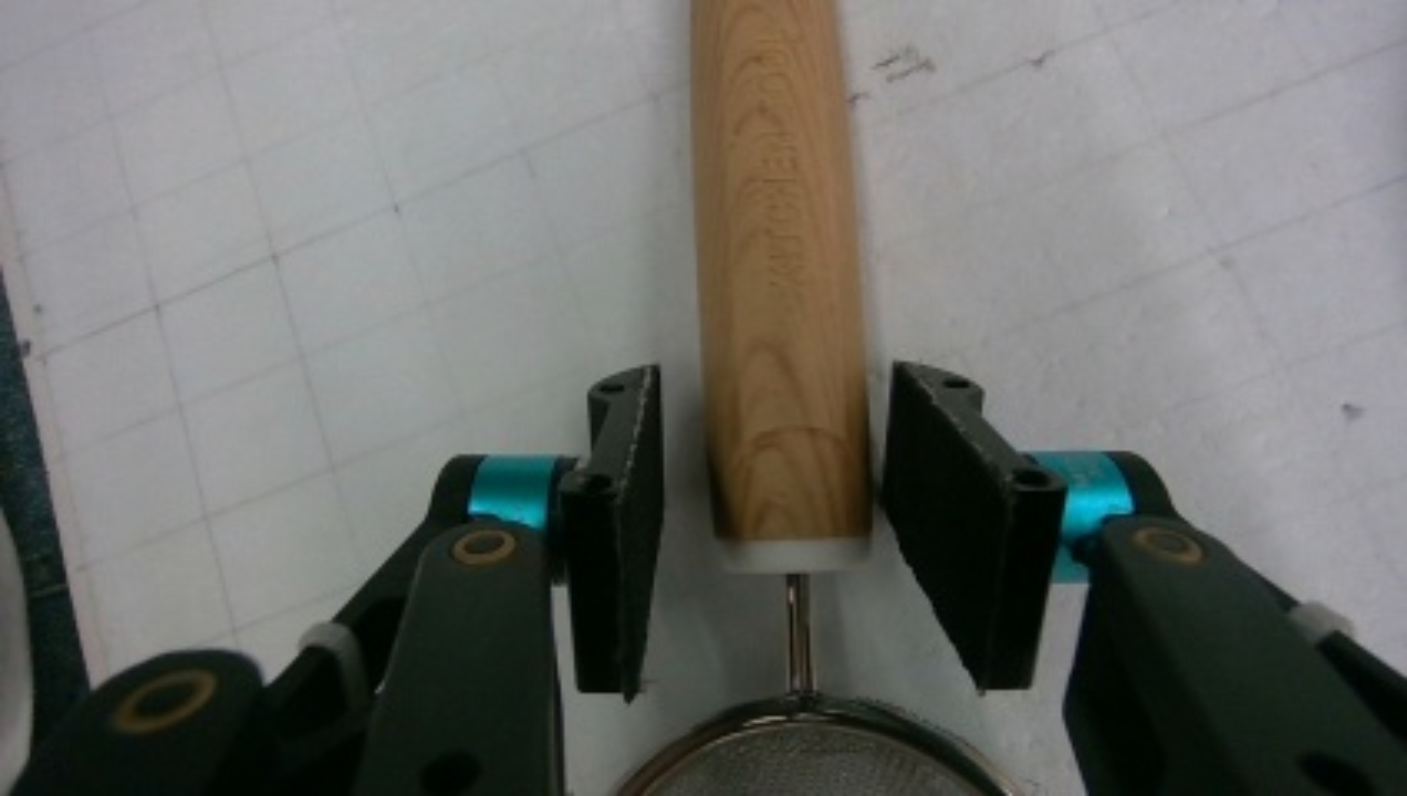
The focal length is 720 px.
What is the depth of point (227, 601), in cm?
11.7
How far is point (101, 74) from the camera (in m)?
0.134
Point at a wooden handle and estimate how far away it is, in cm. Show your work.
Position in the image: (774, 184)
Endpoints: (702, 288), (858, 279)
Apparent size = √((858 − 702)² + (288 − 279)²) = 156 px
Physical size ≈ 2.1 cm
Depth = focal length × physical size / apparent size = 720 × 2.1 / 156 = 9.7 cm
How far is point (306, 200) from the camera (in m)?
0.125
